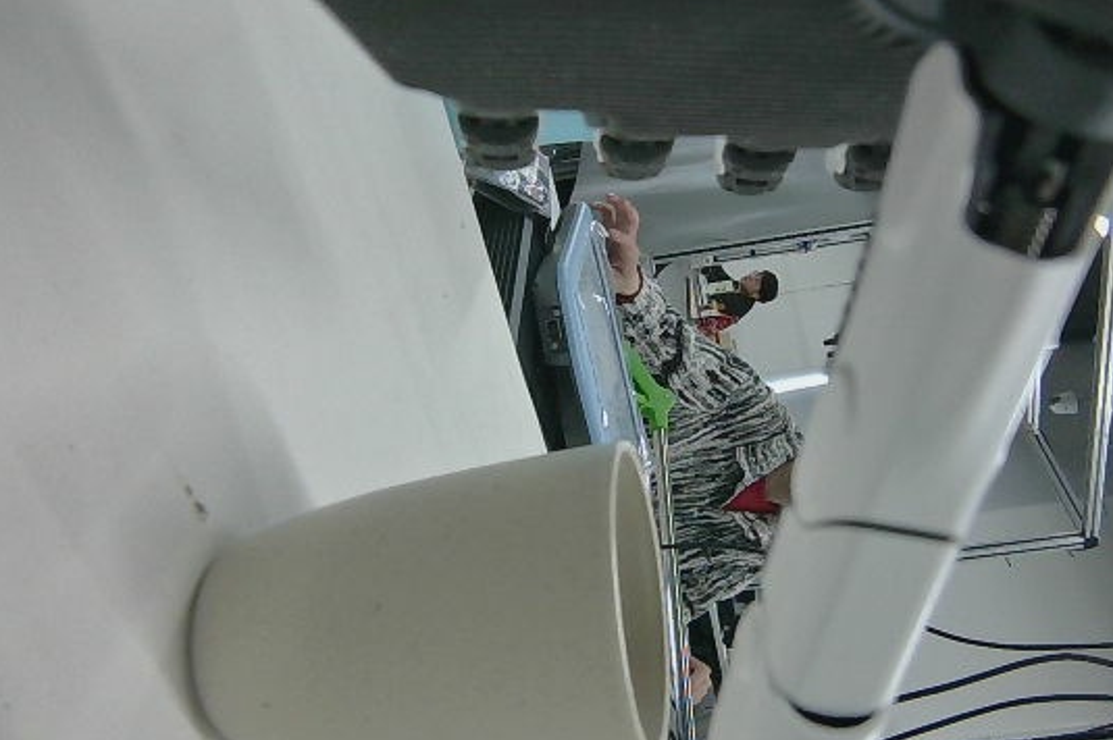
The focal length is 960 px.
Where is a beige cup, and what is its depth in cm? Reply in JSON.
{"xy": [462, 618], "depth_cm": 20.8}
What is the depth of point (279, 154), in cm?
30.9
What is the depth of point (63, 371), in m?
0.200
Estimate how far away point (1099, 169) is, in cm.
7.4
